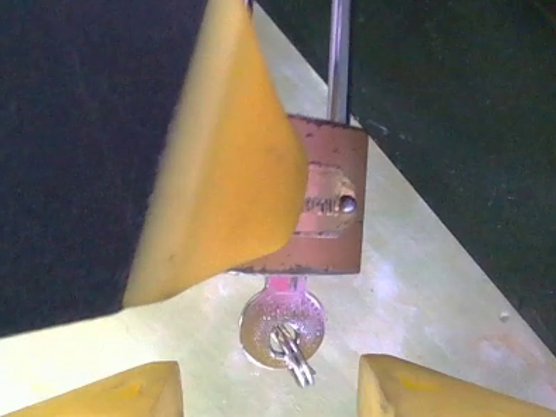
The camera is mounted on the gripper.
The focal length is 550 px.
- Find the depth of the surface at (484, 366). [inches] Just the number.
= 5.5
- Can you tell me whether the surface at (268, 359) or the surface at (27, 55) is closer to the camera?
= surface at (27, 55)
- Order the padlock located at (323, 196) and the surface at (304, 26) by distance to the camera: which is closest?
= padlock located at (323, 196)
- what's the gap in depth from the surface at (2, 9) to the surface at (140, 345)
[inches] Just the number.
= 3.4
- How distant is the surface at (304, 26) from the padlock located at (323, 196)? [inches] Just the number.
= 2.8
- Camera-to-surface at (535, 272) range? [inches] Just the number.
= 5.0
- Measure the straight-line distance from the surface at (140, 345) to the surface at (2, 9). [inches] Just the number.
= 3.9
